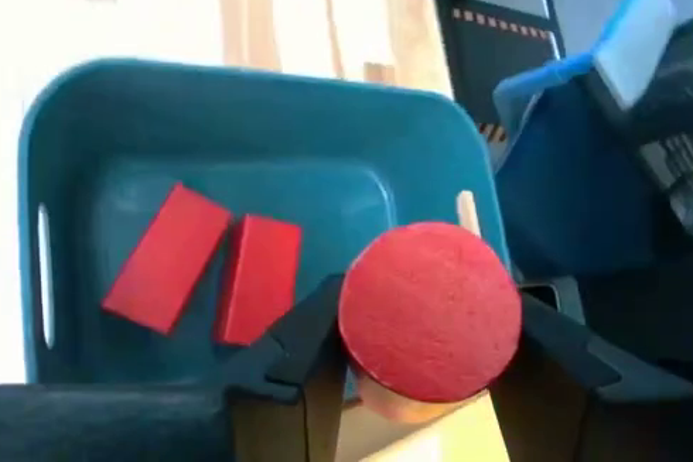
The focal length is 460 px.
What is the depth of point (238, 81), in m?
0.19
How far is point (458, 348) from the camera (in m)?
0.07
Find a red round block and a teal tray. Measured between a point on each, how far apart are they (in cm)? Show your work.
Red round block: at (430, 311), depth: about 7.4 cm
Teal tray: at (67, 122), depth: about 16.3 cm
Difference across the image: about 12.7 cm
Depth difference = 16.3 - 7.4 = 8.9 cm
Total distance = sqrt(difference across the image^2 + depth difference^2) = sqrt(12.7^2 + 8.9^2) = 15.5 cm
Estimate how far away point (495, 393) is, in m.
0.09
